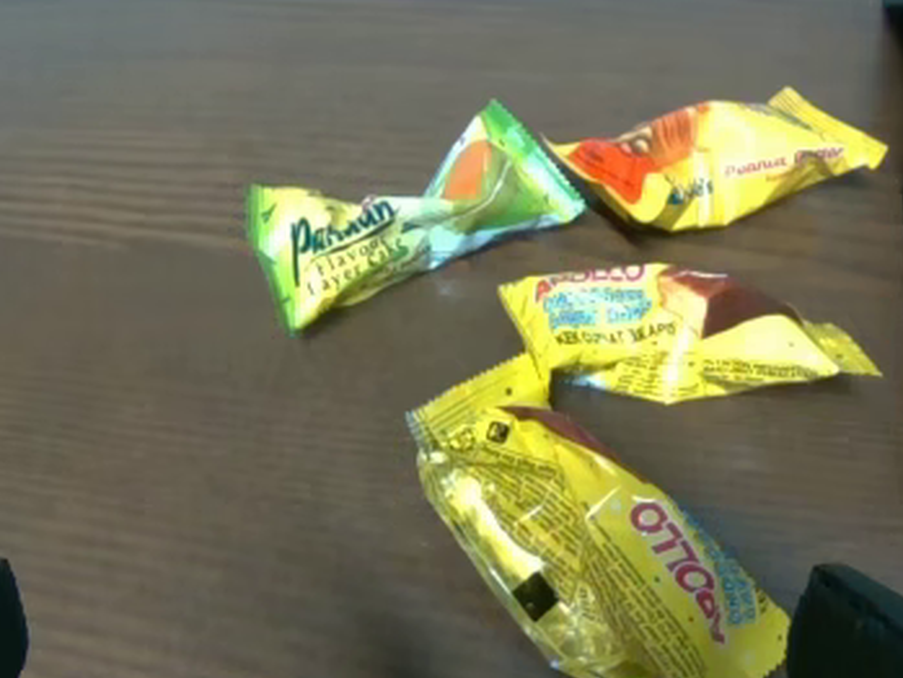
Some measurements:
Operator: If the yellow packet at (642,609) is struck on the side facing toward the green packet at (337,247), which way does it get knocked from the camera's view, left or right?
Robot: right
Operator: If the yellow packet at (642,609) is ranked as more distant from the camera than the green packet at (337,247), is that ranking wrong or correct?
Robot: wrong
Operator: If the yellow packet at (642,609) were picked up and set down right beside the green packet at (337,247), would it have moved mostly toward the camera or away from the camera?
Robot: away from the camera
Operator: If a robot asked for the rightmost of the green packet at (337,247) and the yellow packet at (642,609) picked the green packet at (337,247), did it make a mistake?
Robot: yes
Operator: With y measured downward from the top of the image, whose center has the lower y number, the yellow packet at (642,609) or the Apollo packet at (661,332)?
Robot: the Apollo packet
